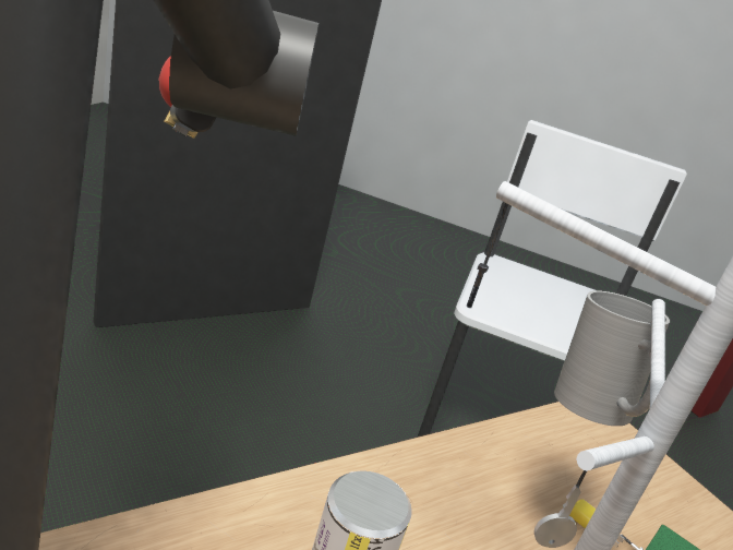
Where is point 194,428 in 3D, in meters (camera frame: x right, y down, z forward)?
(-0.420, 0.376, 1.658)

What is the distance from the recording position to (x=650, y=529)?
77.6cm

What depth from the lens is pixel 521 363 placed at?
2293 millimetres

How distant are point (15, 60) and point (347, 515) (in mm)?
424

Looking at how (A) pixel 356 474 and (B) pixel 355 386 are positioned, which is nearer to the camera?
(A) pixel 356 474

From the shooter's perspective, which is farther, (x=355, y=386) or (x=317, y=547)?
(x=355, y=386)

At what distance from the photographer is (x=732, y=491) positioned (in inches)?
75.97

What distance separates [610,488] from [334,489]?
227mm

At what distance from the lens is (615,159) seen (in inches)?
65.87

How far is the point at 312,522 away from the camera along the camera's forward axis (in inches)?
26.58

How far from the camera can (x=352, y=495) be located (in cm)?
56.9

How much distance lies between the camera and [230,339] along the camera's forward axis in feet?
6.619

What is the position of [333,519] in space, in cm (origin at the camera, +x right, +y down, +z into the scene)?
(-2.7, 20.3, 55.2)

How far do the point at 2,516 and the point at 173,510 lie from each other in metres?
0.365

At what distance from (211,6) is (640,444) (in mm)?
395

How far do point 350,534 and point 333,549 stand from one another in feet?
0.095

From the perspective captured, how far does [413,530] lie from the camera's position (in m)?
0.694

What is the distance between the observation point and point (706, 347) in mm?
431

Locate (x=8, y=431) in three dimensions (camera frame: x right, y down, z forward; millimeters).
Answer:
(-153, 67, 294)

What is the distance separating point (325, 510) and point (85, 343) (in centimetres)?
147.3
